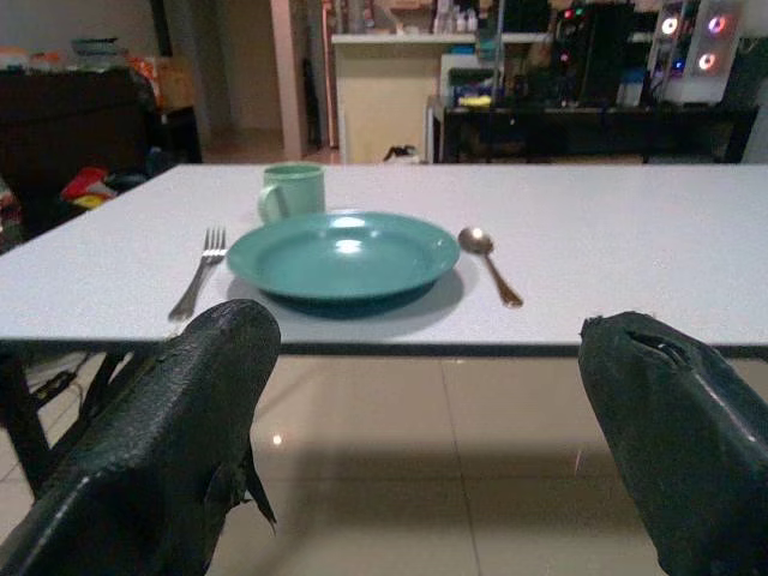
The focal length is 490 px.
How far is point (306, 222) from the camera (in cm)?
53.9
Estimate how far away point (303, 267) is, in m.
0.493
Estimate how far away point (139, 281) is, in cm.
49.4
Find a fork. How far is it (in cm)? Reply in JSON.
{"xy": [214, 249], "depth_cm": 57.2}
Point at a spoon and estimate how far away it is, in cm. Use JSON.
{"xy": [475, 240], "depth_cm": 54.1}
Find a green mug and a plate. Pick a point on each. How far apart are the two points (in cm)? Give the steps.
Green mug: at (294, 189), depth: about 56.4 cm
Plate: at (342, 255), depth: about 51.6 cm
Gap across the image: about 9.9 cm
Depth gap = 56.4 - 51.6 = 4.8 cm
Straight-line distance = sqrt(gap across the image^2 + depth gap^2) = sqrt(9.9^2 + 4.8^2) = 11.0 cm
